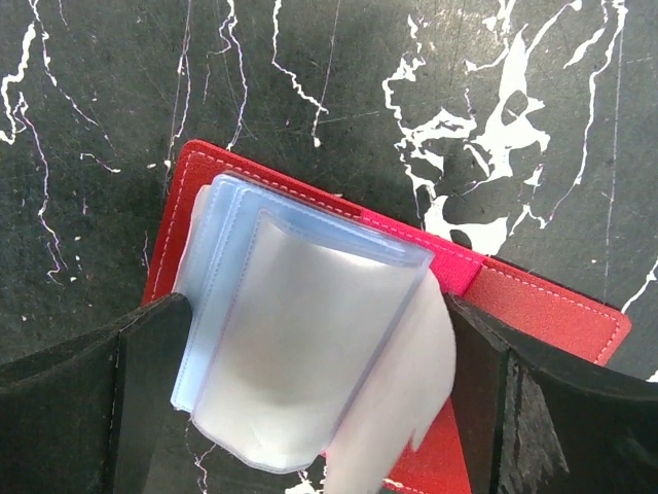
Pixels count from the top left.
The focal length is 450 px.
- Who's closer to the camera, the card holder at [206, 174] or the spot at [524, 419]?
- The spot at [524, 419]
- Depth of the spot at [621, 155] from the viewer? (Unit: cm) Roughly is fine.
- 13 centimeters
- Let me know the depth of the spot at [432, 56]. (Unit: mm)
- 124 millimeters
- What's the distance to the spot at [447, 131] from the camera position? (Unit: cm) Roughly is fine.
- 13 centimeters
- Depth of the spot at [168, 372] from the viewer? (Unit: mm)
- 130 millimeters
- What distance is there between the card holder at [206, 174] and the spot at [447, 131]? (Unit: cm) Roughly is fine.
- 8 centimeters
